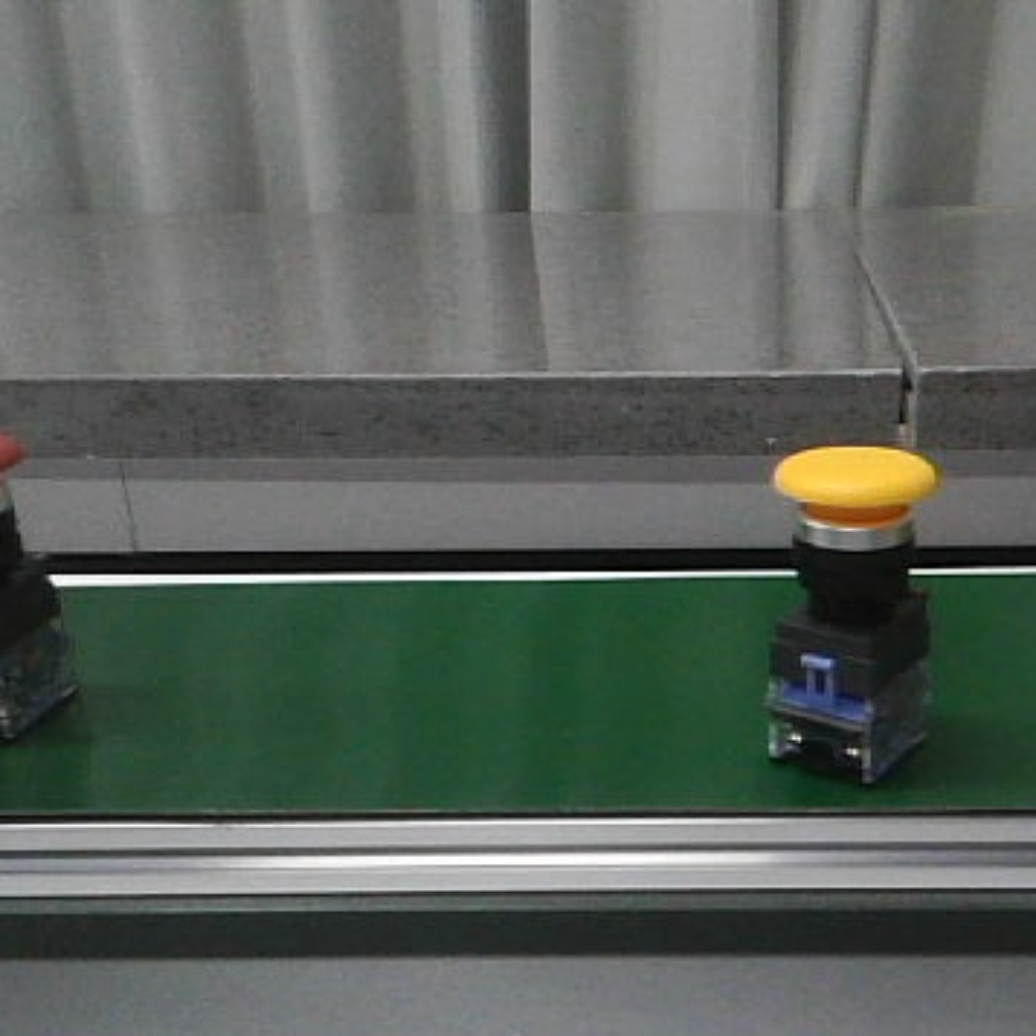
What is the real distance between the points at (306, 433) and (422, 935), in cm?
32.6
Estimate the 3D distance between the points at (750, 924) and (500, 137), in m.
1.01
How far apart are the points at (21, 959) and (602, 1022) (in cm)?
16.9
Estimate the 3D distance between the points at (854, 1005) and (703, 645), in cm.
11.6
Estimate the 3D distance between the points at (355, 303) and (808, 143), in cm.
42.2
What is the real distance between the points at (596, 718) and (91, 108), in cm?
119.7
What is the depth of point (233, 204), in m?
1.29
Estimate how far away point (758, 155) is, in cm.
120.1
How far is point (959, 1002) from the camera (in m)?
0.38
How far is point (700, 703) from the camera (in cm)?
39.2
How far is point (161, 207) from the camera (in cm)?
126.3
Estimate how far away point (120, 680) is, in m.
0.41
